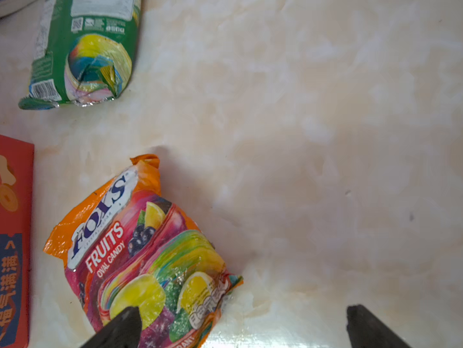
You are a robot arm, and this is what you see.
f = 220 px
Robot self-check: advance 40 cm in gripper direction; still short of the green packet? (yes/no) no
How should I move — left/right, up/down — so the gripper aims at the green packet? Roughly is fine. left by 14 cm; up by 11 cm
